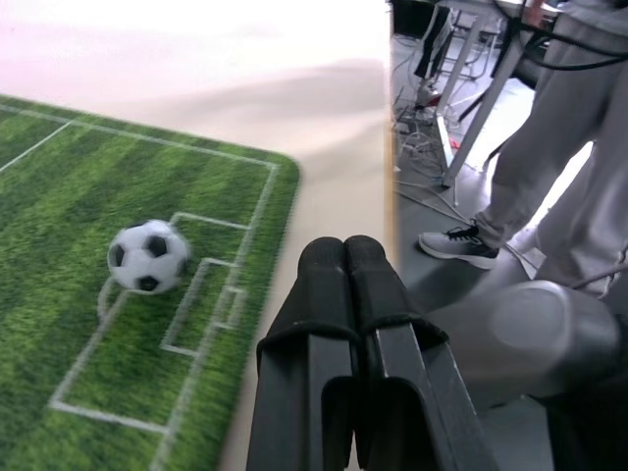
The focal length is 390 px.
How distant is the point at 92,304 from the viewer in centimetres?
11.8

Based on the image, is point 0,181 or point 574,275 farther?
point 574,275

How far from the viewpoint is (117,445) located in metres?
0.090

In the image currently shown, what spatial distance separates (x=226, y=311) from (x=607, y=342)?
0.985ft

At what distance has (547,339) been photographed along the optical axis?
0.963 feet

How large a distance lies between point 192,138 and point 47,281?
0.350 feet

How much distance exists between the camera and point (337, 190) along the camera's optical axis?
0.185 m

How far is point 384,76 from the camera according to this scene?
326 millimetres

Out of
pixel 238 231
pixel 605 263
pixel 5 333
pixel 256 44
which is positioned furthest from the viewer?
pixel 605 263

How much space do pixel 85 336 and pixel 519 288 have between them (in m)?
0.326

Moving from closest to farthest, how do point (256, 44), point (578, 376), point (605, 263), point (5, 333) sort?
1. point (5, 333)
2. point (578, 376)
3. point (256, 44)
4. point (605, 263)

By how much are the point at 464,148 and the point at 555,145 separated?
1.500 ft

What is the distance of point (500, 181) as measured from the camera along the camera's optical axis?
40.56 inches

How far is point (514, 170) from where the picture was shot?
978mm

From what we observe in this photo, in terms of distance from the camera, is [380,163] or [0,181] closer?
[0,181]

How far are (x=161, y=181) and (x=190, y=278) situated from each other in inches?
2.47

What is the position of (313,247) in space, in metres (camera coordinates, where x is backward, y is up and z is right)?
(-0.099, -0.003, 0.000)

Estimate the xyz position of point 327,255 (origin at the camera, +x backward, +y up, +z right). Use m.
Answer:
(-0.093, -0.004, 0.003)

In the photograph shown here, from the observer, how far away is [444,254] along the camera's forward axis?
3.937 feet

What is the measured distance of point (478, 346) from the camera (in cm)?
32.9

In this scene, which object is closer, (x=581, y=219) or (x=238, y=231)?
(x=238, y=231)

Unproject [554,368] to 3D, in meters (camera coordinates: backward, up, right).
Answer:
(-0.290, -0.100, 0.183)
